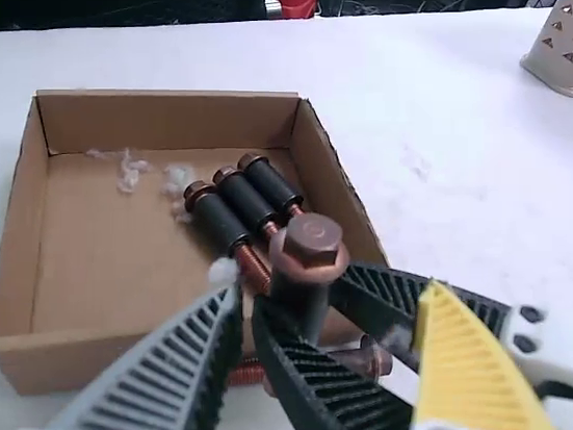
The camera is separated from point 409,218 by 290 mm.
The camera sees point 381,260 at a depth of 214 mm.
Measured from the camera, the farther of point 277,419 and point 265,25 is point 265,25.
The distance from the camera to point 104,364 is 186 mm.
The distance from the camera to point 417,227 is 285 mm.
